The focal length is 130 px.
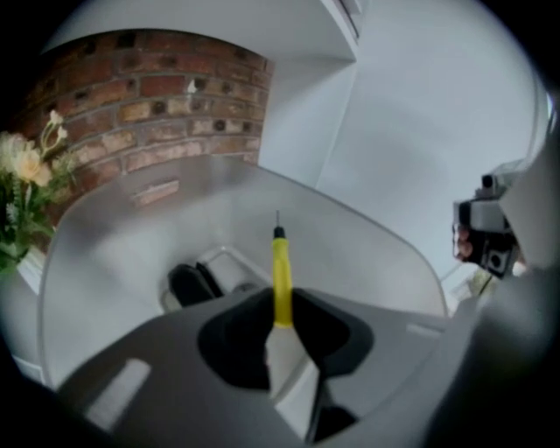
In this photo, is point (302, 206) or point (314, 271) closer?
point (302, 206)

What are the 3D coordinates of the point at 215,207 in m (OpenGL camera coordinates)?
(-0.136, 0.036, -0.255)

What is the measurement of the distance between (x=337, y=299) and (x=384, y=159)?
12.55 inches

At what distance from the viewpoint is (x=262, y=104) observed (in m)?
0.370

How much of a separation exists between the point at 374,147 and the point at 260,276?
0.397 meters

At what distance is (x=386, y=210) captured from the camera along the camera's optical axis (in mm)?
284

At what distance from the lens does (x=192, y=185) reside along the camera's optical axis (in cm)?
19.7

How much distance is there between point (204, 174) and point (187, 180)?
3.0 cm

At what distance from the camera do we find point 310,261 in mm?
203

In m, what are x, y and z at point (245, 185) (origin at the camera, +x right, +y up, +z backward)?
(-0.059, 0.067, -0.210)

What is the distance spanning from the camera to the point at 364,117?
212 mm

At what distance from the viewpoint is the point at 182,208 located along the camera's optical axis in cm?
20.4

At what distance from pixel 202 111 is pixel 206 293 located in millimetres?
440

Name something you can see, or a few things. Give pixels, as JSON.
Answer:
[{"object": "box", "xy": [114, 235]}]

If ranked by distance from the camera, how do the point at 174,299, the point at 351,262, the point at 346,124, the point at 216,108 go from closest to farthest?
1. the point at 351,262
2. the point at 174,299
3. the point at 346,124
4. the point at 216,108

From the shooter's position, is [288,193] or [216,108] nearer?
[288,193]

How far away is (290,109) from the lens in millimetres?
294

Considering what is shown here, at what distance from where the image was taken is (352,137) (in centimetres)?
25.1
